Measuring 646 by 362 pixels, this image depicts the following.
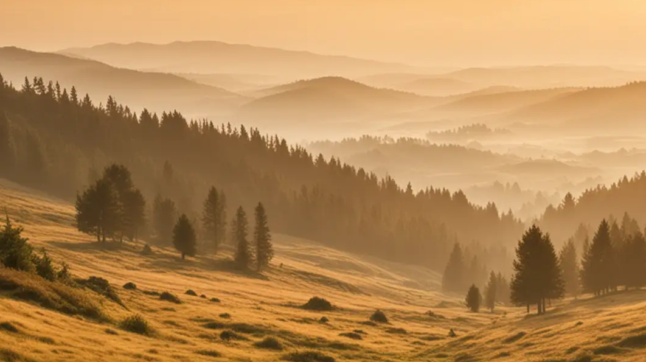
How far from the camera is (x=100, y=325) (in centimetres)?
4121

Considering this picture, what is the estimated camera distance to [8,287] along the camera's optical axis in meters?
42.1

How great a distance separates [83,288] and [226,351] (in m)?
20.5

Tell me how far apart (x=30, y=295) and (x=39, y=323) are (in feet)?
25.4

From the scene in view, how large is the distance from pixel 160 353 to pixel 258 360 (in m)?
5.57

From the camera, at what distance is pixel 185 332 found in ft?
154

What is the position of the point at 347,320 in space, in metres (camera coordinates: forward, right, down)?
(77.93, 3.59, 17.91)

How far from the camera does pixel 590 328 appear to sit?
182 feet

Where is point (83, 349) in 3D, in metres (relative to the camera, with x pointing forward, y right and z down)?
(31.44, -10.82, 7.98)

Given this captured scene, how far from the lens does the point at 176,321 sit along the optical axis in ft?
173

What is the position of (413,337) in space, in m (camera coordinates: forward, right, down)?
(72.54, 11.33, 19.08)

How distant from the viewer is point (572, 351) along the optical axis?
45.0 m

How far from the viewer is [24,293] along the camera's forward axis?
42.4m

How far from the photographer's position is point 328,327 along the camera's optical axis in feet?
225

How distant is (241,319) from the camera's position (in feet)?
198

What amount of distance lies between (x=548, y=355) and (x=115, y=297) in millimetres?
37743

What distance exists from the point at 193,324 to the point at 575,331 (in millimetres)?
35384
